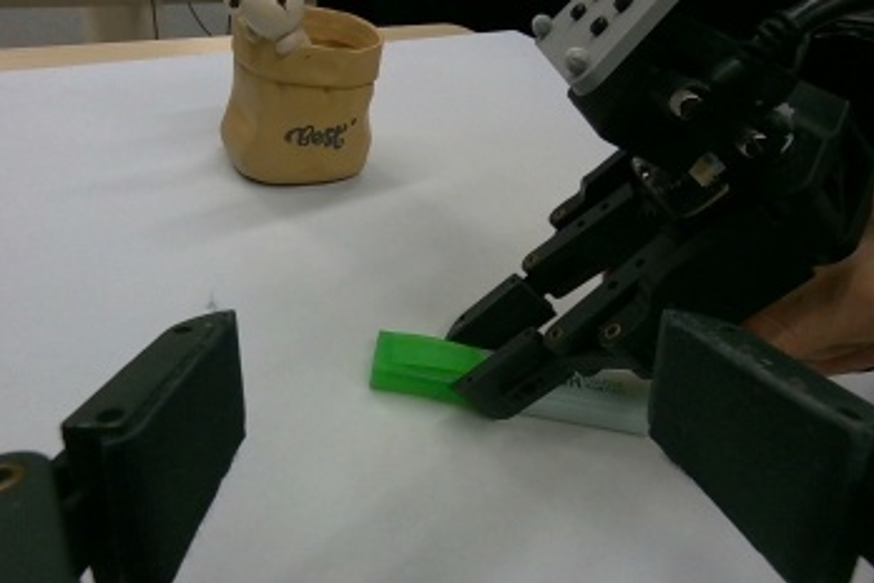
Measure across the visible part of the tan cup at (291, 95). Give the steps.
Physical size ≈ 7.1 cm
Edge pixels: (231, 88), (368, 104)
Apparent size = √((368 - 231)² + (104 - 88)²) = 138 px
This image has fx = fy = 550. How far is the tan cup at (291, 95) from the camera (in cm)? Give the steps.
Distance from the camera = focal length × physical size / apparent size = 550 × 7.1 / 138 = 28.3 cm
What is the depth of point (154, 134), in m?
0.32
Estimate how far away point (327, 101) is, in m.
0.28
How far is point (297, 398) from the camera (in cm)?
19.9
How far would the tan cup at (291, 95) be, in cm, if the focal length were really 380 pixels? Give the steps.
Distance from the camera = focal length × physical size / apparent size = 380 × 7.1 / 138 = 19.6 cm
